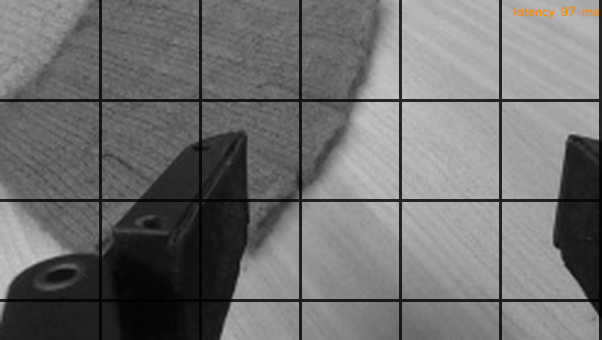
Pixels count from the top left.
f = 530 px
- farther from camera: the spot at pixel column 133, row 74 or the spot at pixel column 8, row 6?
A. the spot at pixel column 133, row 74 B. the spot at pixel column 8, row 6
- B
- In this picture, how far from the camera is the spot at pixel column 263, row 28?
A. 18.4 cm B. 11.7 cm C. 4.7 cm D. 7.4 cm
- A
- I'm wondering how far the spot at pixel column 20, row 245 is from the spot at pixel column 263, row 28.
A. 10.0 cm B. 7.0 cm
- A
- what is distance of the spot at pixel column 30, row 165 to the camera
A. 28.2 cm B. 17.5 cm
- B
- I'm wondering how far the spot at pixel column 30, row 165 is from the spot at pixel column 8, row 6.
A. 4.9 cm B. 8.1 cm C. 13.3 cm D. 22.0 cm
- B
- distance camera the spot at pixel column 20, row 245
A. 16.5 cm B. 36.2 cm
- A
